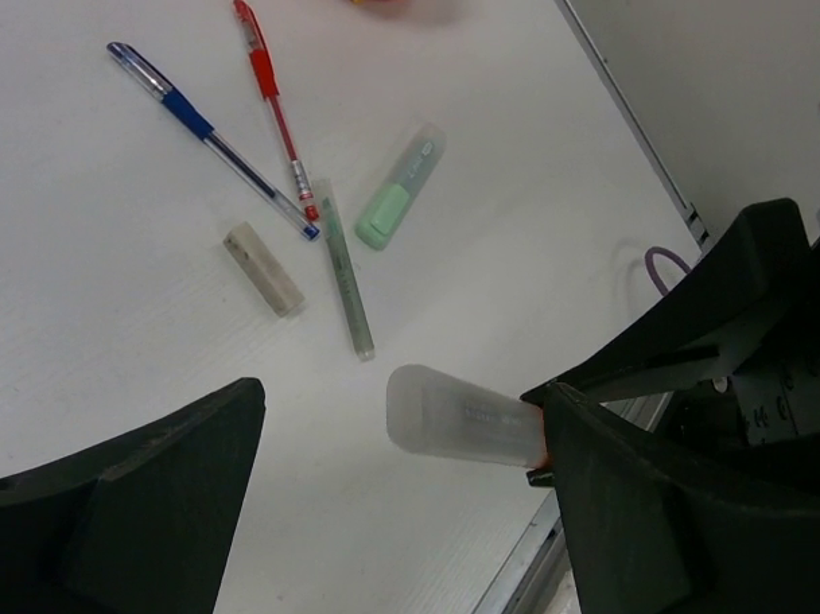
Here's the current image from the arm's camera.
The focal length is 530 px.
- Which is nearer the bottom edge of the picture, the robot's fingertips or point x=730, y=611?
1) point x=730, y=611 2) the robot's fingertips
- 1)
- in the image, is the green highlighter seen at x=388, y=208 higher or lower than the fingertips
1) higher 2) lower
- 1)
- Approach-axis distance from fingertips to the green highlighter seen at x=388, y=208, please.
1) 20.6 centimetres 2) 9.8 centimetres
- 1)
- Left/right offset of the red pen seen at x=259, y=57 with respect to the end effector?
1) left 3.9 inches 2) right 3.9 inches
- 1)
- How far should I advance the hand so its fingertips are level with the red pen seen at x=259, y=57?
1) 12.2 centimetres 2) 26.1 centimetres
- 2)
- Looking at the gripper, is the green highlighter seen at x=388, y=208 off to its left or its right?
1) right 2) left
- 2)
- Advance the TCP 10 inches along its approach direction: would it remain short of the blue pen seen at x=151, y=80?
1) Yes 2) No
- 2)
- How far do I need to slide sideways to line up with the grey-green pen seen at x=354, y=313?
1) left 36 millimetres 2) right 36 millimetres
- 1)
